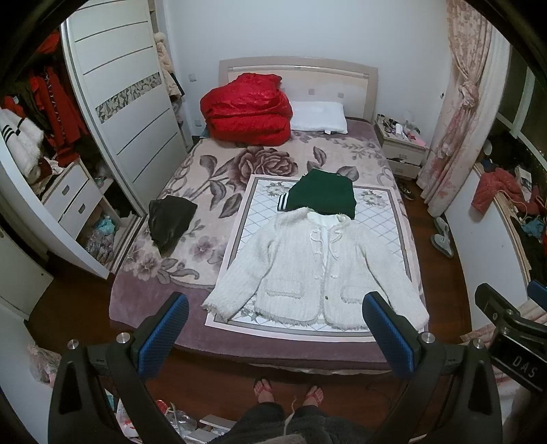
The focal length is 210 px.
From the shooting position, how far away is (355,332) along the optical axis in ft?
2.33

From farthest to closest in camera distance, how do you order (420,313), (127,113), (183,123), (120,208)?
(183,123) > (120,208) > (127,113) > (420,313)

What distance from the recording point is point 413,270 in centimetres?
85.5

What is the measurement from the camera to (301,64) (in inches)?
56.74

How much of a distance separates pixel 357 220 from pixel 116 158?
179.4 centimetres

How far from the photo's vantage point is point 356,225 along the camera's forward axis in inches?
40.10

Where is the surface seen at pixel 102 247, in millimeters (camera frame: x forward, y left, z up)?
(1280, 1454, -128)

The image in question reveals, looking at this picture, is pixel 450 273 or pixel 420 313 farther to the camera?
pixel 450 273

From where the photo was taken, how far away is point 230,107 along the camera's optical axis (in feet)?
4.18

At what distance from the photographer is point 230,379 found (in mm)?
959

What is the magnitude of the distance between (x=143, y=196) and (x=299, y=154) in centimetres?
143.7

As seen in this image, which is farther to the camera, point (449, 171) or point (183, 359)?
point (449, 171)

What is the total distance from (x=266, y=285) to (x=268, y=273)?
0.181 feet

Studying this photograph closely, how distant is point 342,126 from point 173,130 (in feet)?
5.67

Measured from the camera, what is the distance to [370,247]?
93.0cm

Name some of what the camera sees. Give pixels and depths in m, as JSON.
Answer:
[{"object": "diamond-patterned mat", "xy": [253, 212], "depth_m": 1.080}, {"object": "red quilt", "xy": [250, 109], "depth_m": 1.281}, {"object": "folded dark green garment", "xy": [321, 195], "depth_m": 1.046}, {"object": "fluffy white cardigan", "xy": [309, 270], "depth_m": 0.887}, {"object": "crumpled black garment", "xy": [171, 222], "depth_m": 0.961}]

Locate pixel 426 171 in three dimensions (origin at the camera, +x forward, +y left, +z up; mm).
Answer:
(1720, -1591, 646)

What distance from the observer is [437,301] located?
3.858ft
